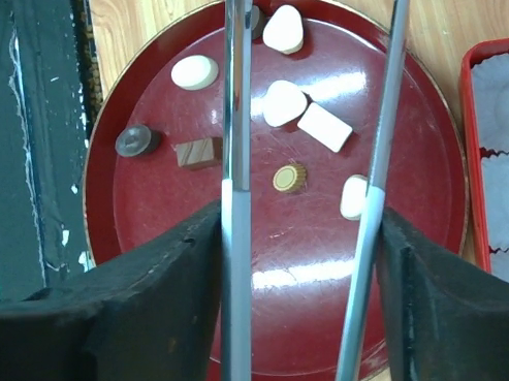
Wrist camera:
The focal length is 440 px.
What's the distance from the claw tips to the round dark red plate at pixel [144, 193]? Tell me briefly.
0.267 metres in a straight line.
